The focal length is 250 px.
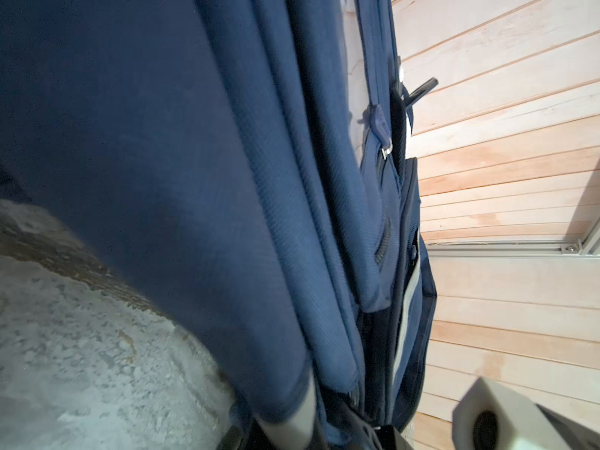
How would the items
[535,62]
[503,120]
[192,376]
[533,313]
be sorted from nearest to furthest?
[192,376] < [535,62] < [503,120] < [533,313]

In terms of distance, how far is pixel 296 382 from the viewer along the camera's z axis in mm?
79

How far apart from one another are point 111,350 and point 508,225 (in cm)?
87.1

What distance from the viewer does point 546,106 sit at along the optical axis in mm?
418

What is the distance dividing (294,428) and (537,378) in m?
0.878

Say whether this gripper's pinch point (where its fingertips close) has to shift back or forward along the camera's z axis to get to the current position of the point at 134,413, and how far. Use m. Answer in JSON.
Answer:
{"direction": "forward", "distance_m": 0.021}

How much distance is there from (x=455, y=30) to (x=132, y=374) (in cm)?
47.1

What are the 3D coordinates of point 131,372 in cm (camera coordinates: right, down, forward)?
(-8.1, 6.6, 11.3)

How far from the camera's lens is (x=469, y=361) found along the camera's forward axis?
71.7 centimetres

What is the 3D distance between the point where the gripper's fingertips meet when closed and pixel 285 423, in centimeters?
3.0

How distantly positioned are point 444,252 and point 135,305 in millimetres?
905

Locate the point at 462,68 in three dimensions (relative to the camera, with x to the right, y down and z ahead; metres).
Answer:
(0.232, -0.210, 0.384)

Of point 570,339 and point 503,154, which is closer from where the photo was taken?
point 503,154

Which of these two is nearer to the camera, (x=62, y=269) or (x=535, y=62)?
(x=62, y=269)

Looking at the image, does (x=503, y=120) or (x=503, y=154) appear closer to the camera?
(x=503, y=120)

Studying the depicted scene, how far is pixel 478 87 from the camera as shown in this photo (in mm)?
404

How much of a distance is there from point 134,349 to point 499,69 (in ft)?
1.692

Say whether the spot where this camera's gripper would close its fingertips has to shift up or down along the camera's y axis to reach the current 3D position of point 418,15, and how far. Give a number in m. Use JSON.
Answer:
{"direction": "up", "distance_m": 0.300}

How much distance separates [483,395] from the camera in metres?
0.106

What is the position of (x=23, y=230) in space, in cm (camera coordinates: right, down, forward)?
(-10.2, 0.2, 8.5)

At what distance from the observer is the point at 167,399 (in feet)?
0.416

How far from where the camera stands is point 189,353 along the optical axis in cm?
13.9

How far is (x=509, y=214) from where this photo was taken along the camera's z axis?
2.170ft

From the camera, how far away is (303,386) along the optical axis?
79mm

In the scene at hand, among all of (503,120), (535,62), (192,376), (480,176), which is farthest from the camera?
(480,176)

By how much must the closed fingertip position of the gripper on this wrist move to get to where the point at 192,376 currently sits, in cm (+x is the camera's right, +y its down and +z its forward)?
(-5.5, 2.9, 4.7)

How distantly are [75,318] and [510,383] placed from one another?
2.976 ft
